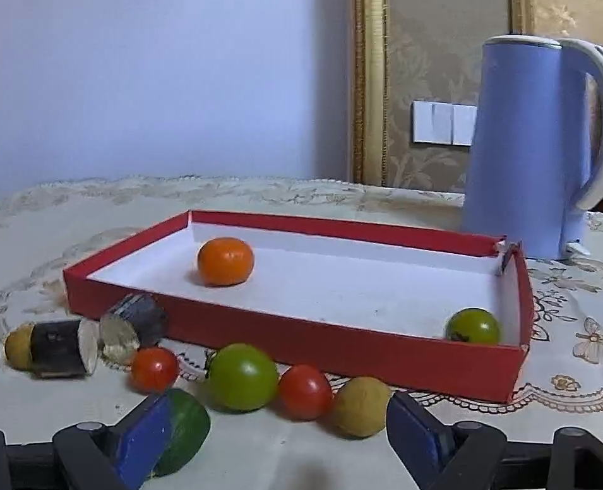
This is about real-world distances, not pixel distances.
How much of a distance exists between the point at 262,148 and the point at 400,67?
1.213 feet

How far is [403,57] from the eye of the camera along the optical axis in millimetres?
942

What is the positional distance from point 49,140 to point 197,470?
1158 millimetres

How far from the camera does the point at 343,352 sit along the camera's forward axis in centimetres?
25.0

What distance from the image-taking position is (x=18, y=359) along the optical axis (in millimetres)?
239

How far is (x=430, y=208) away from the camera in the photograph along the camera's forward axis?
635 mm

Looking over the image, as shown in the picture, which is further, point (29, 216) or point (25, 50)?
point (25, 50)

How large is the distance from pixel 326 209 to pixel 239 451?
0.440 m

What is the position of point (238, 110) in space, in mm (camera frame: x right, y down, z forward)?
(-145, -318, 1073)

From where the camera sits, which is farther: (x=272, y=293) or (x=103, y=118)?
(x=103, y=118)

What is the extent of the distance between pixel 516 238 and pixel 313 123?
0.706 meters

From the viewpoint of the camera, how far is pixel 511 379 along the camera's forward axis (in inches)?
8.79

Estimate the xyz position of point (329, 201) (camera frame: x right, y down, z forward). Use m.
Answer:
(0.039, -0.060, 0.653)

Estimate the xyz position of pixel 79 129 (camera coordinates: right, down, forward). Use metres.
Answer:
(-0.557, -0.306, 1.087)

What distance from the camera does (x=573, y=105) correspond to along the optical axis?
0.409 metres

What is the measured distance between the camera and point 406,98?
0.966 meters

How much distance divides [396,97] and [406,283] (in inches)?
27.26

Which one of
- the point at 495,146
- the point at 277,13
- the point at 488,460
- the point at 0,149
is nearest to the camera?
the point at 488,460

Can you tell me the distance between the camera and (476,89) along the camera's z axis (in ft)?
3.120

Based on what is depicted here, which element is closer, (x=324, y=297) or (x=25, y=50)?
(x=324, y=297)

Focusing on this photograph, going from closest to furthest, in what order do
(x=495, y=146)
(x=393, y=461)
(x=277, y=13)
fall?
(x=393, y=461), (x=495, y=146), (x=277, y=13)

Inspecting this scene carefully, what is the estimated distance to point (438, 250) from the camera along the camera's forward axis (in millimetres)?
406

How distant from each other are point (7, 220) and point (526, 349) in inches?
27.15
